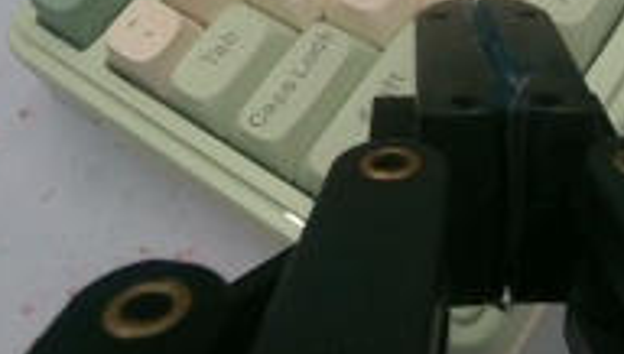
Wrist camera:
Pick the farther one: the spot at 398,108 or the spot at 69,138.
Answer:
spot at 69,138
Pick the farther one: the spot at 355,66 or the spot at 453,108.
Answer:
spot at 355,66
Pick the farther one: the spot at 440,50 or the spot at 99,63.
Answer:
spot at 99,63
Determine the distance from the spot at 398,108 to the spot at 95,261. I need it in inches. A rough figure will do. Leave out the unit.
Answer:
4
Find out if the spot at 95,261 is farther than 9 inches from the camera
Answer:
no
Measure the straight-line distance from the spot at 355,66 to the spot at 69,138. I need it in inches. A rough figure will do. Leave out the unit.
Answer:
4
